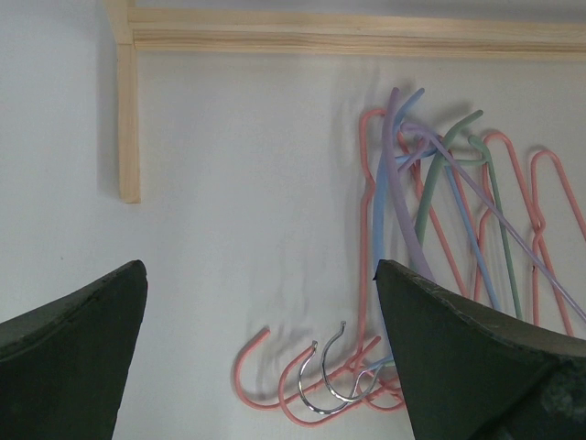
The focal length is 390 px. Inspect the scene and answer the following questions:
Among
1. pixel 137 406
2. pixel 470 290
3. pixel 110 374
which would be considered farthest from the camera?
pixel 470 290

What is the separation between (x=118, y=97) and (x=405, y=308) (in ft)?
0.939

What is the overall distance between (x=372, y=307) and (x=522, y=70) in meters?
0.292

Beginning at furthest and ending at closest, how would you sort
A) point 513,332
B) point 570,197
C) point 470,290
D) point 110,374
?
point 570,197, point 470,290, point 110,374, point 513,332

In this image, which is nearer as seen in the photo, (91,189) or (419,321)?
(419,321)

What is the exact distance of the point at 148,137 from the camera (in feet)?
1.051

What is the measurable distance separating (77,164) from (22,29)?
0.408 ft

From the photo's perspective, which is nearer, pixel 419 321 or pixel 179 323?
pixel 419 321

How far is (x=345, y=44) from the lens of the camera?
36.1cm

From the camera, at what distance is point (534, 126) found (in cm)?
41.0

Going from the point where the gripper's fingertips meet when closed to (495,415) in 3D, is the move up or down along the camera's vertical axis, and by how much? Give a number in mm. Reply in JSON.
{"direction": "down", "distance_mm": 18}

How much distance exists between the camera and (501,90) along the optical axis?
0.407 meters

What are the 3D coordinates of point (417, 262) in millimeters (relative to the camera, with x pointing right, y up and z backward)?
(109, -38, -356)

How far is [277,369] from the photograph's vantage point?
317 millimetres

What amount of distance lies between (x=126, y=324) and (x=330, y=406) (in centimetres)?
24.6

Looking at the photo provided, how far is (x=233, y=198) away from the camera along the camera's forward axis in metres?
0.329

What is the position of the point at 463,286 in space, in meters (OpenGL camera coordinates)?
(0.153, -0.060, -0.365)

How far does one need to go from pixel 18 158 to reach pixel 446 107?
1.249 ft

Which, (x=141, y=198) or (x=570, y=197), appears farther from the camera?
(x=570, y=197)

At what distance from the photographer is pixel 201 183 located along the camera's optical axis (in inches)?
12.78

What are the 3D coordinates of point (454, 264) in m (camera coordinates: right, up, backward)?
(0.145, -0.040, -0.366)

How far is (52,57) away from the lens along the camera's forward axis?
12.26 inches

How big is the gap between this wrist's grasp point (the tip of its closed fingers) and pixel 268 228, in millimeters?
184

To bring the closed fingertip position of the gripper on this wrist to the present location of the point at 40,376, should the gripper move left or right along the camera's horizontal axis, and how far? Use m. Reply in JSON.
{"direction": "left", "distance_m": 0.039}

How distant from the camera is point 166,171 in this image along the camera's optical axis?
12.57 inches

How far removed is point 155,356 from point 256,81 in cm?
24.6

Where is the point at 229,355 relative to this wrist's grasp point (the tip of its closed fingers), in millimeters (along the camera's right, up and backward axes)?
(-39, -89, -161)
